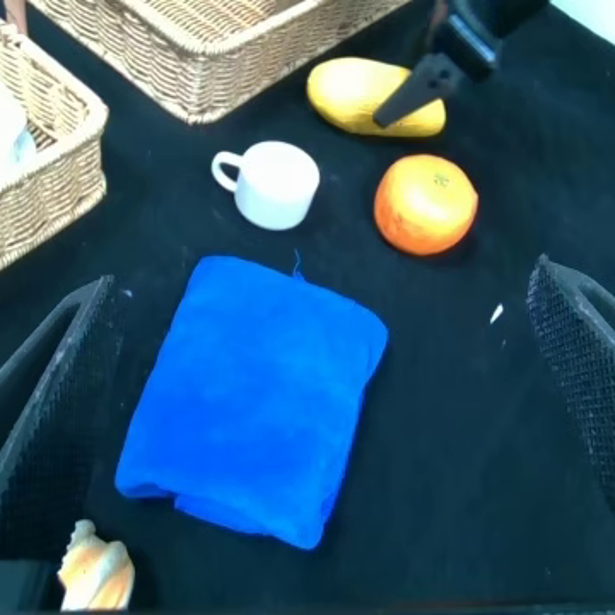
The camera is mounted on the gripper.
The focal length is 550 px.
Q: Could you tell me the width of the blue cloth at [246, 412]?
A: Maybe 11.4 cm.
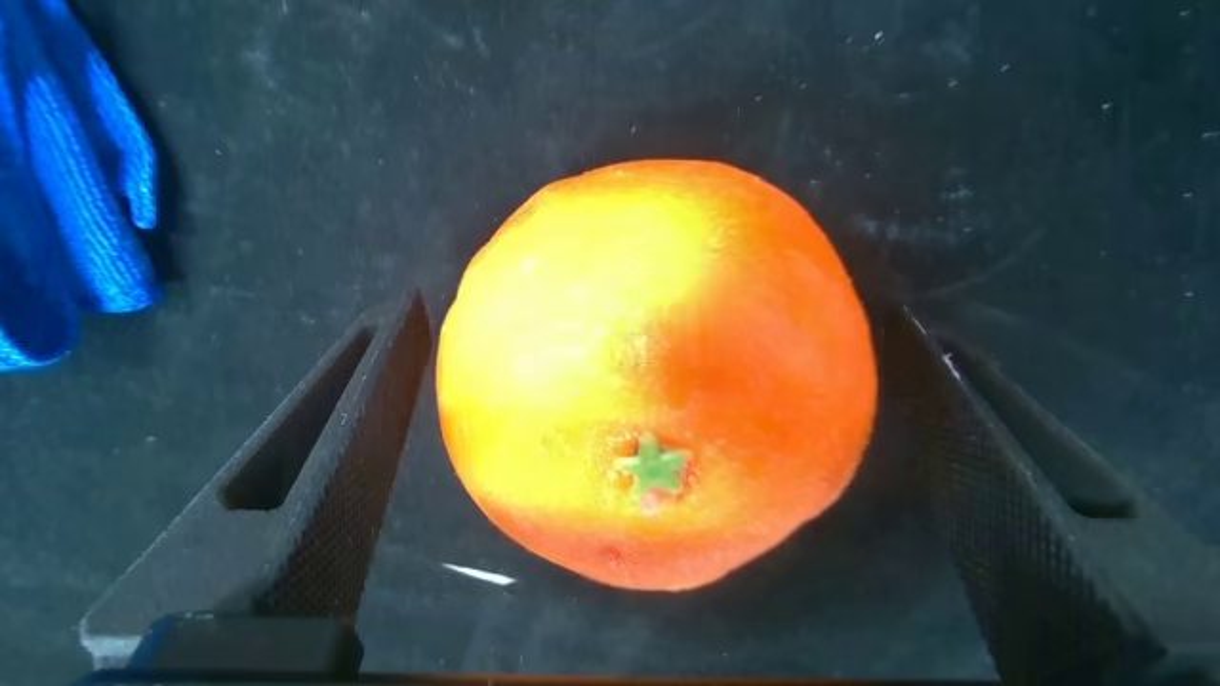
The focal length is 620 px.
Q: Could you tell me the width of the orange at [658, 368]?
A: Maybe 6.6 cm.
